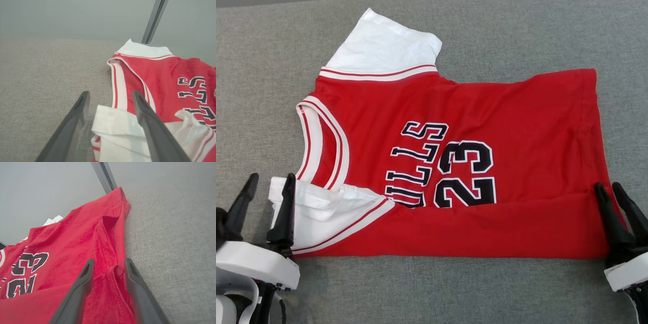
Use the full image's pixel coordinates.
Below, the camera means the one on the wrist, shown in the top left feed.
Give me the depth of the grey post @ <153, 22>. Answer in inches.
23in, roughly.
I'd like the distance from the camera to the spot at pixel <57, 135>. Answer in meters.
Roughly 0.06m.
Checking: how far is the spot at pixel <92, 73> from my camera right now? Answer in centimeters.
It's 21cm away.
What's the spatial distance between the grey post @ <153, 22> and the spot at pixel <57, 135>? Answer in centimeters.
roughly 70cm
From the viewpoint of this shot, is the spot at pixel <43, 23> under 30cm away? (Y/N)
N.
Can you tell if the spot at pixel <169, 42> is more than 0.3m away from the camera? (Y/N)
Y.
